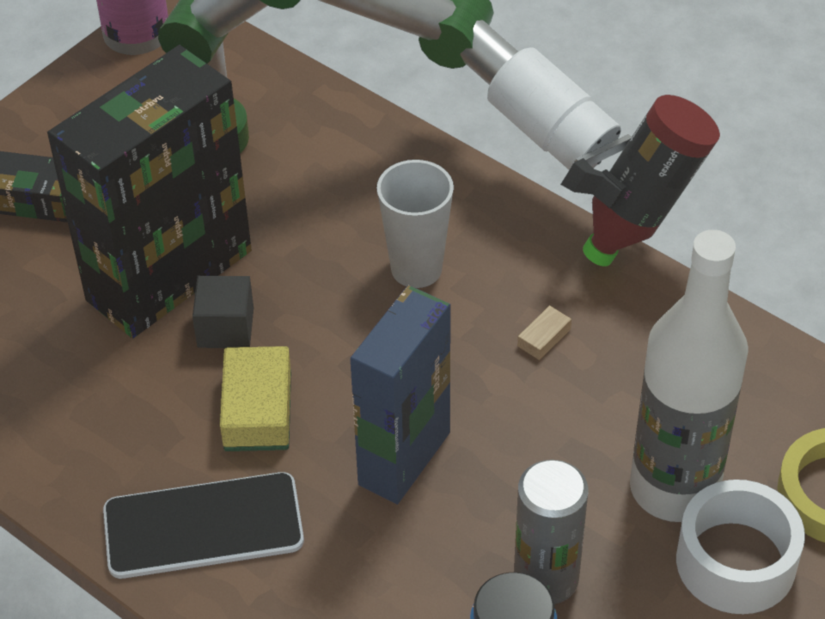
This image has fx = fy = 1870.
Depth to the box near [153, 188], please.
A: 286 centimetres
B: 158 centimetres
B
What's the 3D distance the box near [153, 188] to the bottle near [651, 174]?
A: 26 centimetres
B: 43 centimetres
B
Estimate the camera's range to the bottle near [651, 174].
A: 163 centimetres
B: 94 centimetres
A
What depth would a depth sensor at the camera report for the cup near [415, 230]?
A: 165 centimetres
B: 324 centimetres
A
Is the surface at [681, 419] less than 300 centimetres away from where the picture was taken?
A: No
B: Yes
B
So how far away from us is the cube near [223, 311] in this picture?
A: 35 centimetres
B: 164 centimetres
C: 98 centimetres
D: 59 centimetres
B
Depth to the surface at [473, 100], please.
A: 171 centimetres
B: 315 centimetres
B
